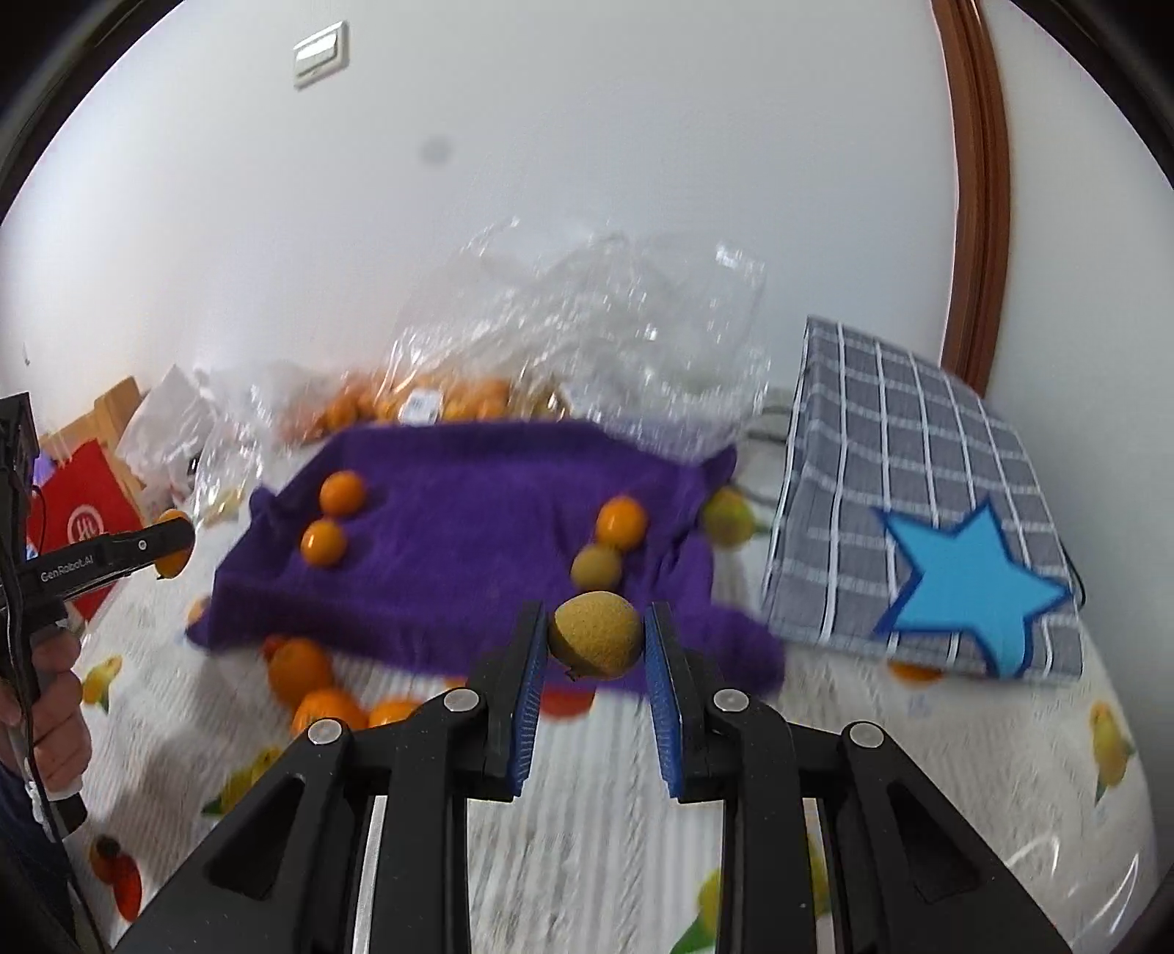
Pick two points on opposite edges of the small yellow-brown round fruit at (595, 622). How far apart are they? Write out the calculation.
Actual span ≈ 2.3 cm
Opposite edges: (595, 591), (595, 677)
Span in the image = 677 − 591 = 86 px
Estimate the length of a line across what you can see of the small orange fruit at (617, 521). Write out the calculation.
Actual span ≈ 3.2 cm
Opposite edges: (598, 513), (646, 533)
Span in the image = √((646 − 598)² + (533 − 513)²) = 52 px
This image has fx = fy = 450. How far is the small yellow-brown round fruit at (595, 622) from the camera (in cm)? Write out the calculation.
Distance from the camera = focal length × actual span ÷ span in the image = 450 × 2.3 ÷ 86 = 12.0 cm
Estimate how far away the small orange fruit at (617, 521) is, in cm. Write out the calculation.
Distance from the camera = focal length × actual span ÷ span in the image = 450 × 3.2 ÷ 52 = 27.7 cm
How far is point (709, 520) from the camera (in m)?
0.315
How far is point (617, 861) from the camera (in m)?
0.142
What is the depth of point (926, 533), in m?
0.246
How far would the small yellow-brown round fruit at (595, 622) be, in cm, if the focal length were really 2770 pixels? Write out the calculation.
Distance from the camera = focal length × actual span ÷ span in the image = 2770 × 2.3 ÷ 86 = 74.1 cm
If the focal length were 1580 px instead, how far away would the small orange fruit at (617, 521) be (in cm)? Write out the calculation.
Distance from the camera = focal length × actual span ÷ span in the image = 1580 × 3.2 ÷ 52 = 97.2 cm
